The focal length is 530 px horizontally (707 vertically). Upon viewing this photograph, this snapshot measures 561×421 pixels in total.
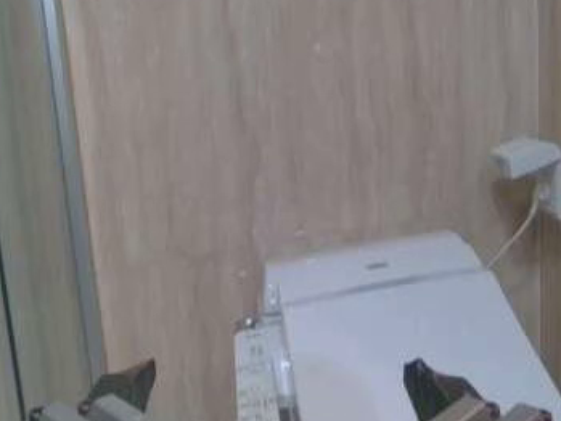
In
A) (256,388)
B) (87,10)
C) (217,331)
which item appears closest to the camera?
(256,388)

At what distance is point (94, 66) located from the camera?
1125mm

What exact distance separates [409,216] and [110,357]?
0.74m

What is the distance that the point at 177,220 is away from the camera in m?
1.18

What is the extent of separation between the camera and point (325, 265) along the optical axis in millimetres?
1023

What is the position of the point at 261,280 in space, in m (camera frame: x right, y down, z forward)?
(-0.047, 0.123, 1.219)

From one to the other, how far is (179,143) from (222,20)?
22.6 cm

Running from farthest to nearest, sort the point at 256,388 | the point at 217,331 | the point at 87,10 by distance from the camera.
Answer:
the point at 217,331, the point at 87,10, the point at 256,388

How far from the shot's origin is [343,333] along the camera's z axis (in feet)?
2.80

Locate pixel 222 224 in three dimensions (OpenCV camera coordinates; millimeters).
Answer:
(-135, 24, 1196)

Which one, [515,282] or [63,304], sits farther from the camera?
[515,282]

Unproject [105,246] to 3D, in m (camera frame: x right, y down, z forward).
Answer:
(-0.400, 0.062, 1.173)

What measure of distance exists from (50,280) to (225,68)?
514 millimetres

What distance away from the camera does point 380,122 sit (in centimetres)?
121.2

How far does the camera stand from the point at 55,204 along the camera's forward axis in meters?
1.11

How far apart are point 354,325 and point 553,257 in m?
0.66

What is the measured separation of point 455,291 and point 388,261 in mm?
139

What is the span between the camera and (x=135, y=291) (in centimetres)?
119.1

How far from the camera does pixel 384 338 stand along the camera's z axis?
2.745ft

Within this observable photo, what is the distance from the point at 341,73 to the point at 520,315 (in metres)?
0.62

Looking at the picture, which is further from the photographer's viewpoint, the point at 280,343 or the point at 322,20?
the point at 322,20

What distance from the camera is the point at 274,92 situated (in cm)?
117.3

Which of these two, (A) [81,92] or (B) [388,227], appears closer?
(A) [81,92]
